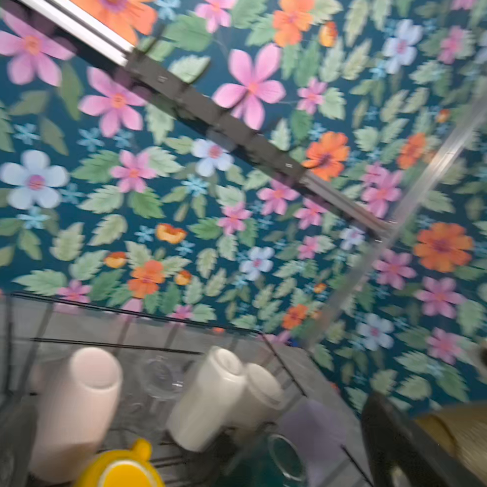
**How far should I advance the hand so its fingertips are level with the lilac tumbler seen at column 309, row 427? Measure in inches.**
7.8

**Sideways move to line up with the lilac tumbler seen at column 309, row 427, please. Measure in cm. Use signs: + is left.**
-13.4

